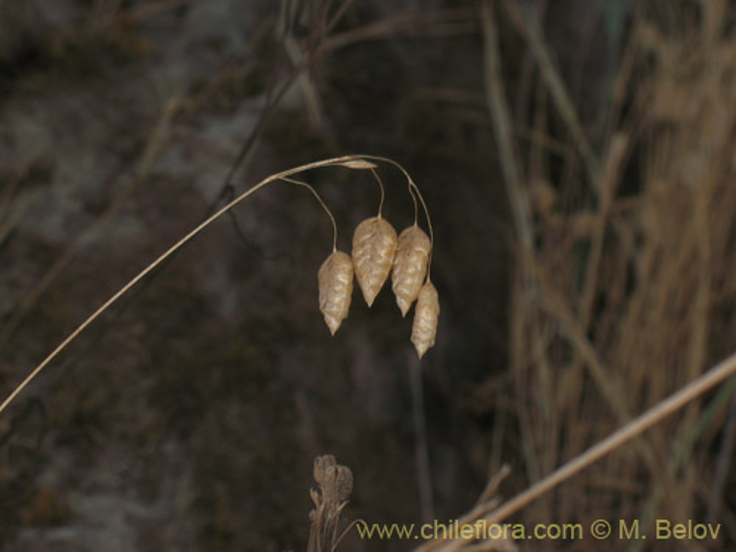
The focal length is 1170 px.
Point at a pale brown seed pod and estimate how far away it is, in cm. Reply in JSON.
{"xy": [409, 267], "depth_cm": 21.3}
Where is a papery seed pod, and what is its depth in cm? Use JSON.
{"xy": [373, 255], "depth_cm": 21.2}
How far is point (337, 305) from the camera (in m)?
0.215
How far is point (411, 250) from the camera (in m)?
0.213
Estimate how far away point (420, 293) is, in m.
0.217
